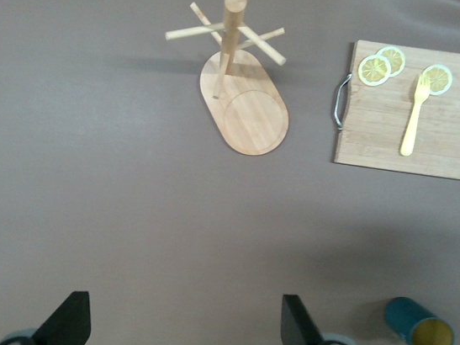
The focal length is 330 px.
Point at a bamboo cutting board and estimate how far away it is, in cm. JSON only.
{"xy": [377, 113], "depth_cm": 63.7}
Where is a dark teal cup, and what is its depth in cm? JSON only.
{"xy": [427, 334], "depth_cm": 63.7}
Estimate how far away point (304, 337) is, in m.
0.116
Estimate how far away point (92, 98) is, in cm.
66.0
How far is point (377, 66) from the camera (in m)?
0.624
